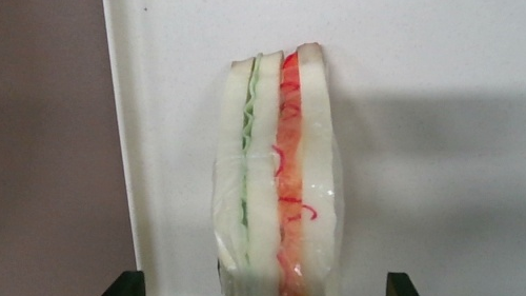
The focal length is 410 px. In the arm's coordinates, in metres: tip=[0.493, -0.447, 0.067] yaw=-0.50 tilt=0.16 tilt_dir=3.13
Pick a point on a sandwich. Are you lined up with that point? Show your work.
Sandwich: at (279, 225)
Going straight down, the gripper lands at: (269, 277)
Error right in the image ≈ 0.006 m
Error up in the image ≈ 0.025 m
Image right, in the arm's axes = (cos(yaw), sin(yaw)) = (cos(-0.50), sin(-0.50)) = (0.878, -0.479)
Image up, in the arm's axes = (-sin(yaw), cos(yaw)) = (0.479, 0.878)
Move = error right * image right + error up * image up = 0.006 * (0.878, -0.479) + 0.025 * (0.479, 0.878) = (0.017, 0.019) m
New position = tip + move = (0.493, -0.447) + (0.017, 0.019) = (0.510, -0.428) m
Length of the move = sqrt(0.017^2 + 0.019^2) = 0.025 m
Lined up (within 0.02 m)? 0.025 >= 0.02, so no
